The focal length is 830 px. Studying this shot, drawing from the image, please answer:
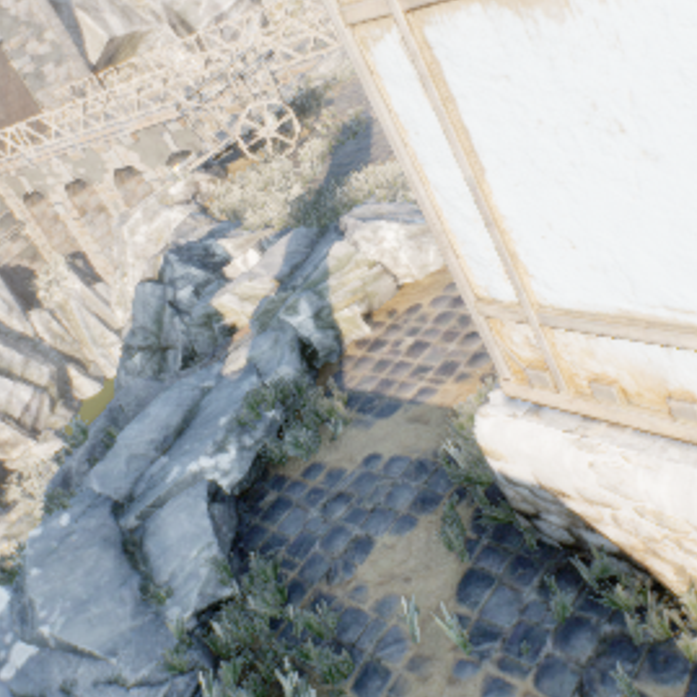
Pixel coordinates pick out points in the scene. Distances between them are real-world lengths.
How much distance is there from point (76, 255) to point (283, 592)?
30.4m

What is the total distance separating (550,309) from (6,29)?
3378 centimetres

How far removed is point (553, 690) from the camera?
472 centimetres

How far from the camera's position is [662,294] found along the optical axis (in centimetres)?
371

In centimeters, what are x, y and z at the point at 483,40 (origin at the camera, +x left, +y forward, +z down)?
(-58, 339, -133)

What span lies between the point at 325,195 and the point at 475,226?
289 inches

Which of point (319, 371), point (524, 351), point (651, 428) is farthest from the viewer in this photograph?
point (319, 371)

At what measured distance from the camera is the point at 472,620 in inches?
208

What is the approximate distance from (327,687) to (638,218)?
3.46 meters

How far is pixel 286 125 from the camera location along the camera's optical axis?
1661 centimetres

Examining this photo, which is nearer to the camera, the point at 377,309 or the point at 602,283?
the point at 602,283

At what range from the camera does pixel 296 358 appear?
325 inches

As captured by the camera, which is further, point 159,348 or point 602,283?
point 159,348

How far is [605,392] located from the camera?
4402 millimetres

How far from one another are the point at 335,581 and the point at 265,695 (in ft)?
2.81

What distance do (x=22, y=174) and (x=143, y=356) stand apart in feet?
72.2

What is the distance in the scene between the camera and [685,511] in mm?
4207

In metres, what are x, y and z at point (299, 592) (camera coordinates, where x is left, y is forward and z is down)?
(0.35, 6.11, 1.64)

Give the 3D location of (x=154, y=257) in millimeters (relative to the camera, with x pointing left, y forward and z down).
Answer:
(2994, 12618, -1457)

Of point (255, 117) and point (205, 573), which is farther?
point (255, 117)

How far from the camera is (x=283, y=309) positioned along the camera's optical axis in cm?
853

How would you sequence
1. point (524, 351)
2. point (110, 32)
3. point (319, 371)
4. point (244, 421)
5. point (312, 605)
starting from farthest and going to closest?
1. point (110, 32)
2. point (319, 371)
3. point (244, 421)
4. point (312, 605)
5. point (524, 351)

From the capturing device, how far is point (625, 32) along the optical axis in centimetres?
292
